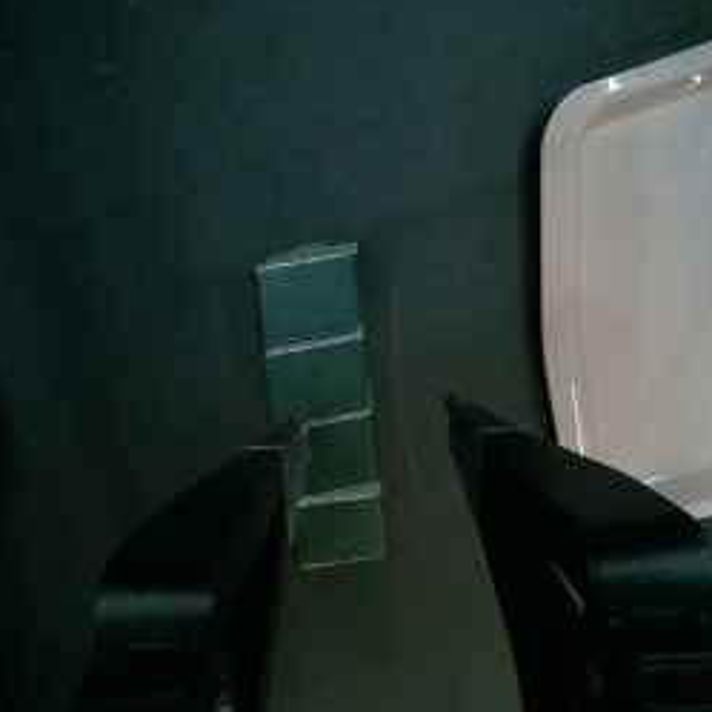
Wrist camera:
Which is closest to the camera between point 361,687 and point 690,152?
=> Point 690,152, it seems.
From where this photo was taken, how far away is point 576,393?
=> Depth: 196 millimeters.
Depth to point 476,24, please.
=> Approximately 173 millimeters.
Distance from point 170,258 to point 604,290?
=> It's about 186 millimeters.
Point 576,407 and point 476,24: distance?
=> roughly 127 millimeters
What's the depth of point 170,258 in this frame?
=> 192 millimeters from the camera.
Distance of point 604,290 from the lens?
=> Depth: 189 millimeters.
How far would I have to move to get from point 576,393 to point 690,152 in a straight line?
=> approx 85 millimeters
